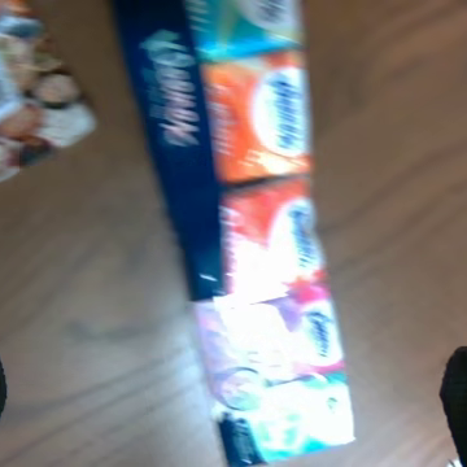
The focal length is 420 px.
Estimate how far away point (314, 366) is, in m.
0.218
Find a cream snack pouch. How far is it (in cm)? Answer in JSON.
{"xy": [243, 27], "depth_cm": 16.9}
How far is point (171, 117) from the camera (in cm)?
17.4
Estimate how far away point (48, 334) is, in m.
0.255
